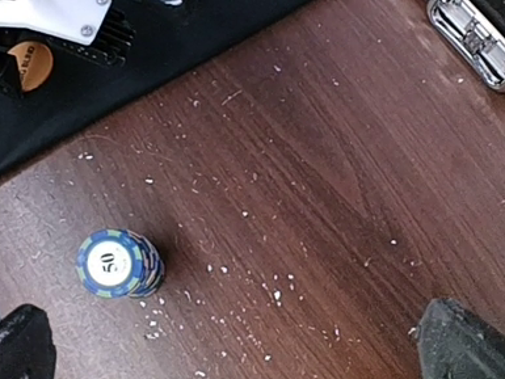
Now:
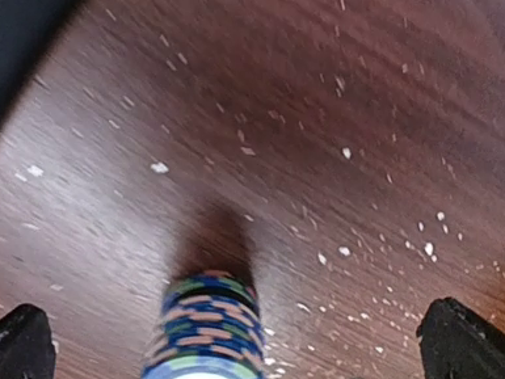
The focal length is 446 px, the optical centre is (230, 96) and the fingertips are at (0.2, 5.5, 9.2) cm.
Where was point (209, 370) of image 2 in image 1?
[122, 243]
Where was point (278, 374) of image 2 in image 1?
[154, 336]
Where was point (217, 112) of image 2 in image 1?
[188, 166]
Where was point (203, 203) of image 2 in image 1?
[161, 208]
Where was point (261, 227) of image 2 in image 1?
[184, 234]
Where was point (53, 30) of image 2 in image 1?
[132, 99]
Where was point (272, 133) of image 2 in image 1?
[210, 187]
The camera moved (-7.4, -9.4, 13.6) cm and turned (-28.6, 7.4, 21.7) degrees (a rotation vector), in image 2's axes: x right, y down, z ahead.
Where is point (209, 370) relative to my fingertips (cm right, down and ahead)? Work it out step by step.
Same point in image 1: (122, 243)
Lens distortion: large, but it mostly cancels out here
Without the rotation = (122, 243) rotated by (28.6, -7.4, -21.7) degrees = (87, 60)
Disparity in y = 60 - 370 = -310 px
Pixels from centre = 60 - 96 = -36 px
Depth = (focal length * move down - pixels from centre * move ahead) / disparity = (446 * (-9.4) - (-36) * 13.6) / (-310) = (-4192.4 - (-489.6)) / (-310) = -3702.8 / (-310) = 11.9 cm
Right of the camera ≈ -0.6 cm
Down from the camera ≈ 8.4 cm
From the fingertips = (right, down, depth) - fingertips = (-0.6, 8.4, 11.9) - (0.2, 5.5, 9.2) = (-0.8, 2.9, 2.7) cm
Between the fingers? no
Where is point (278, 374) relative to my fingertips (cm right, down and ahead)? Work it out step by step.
Same point in image 1: (154, 336)
Lens distortion: large, but it mostly cancels out here
Without the rotation = (154, 336) rotated by (28.6, -7.4, -21.7) degrees = (153, 119)
Disparity in y = 119 - 374 = -255 px
Pixels from centre = 119 - 96 = 23 px
Depth = (focal length * move down - pixels from centre * move ahead) / disparity = (446 * (-9.4) - 23 * 13.6) / (-255) = (-4192.4 - 312.8) / (-255) = -4505.2 / (-255) = 17.7 cm
Right of the camera ≈ 2.2 cm
Down from the camera ≈ 12.8 cm
From the fingertips = (right, down, depth) - fingertips = (2.2, 12.8, 17.7) - (0.2, 5.5, 9.2) = (2.0, 7.3, 8.5) cm
Between the fingers? no
